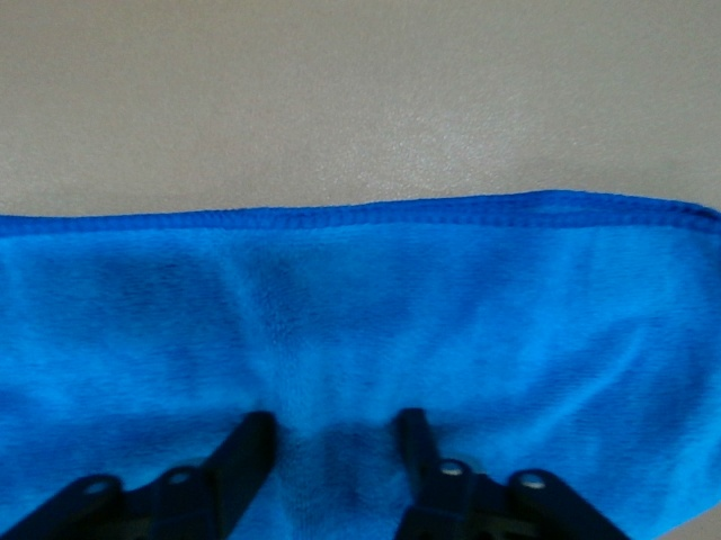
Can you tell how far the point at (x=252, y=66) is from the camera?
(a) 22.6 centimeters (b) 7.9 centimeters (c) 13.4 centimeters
c
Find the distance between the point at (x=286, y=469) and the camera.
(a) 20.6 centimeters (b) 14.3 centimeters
b
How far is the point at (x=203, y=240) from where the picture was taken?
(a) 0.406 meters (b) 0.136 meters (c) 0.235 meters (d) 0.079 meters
b
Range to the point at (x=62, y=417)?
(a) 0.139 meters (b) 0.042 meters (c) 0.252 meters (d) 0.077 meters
a
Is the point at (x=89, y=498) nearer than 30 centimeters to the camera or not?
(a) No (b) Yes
b
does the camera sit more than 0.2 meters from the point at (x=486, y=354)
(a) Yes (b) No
b
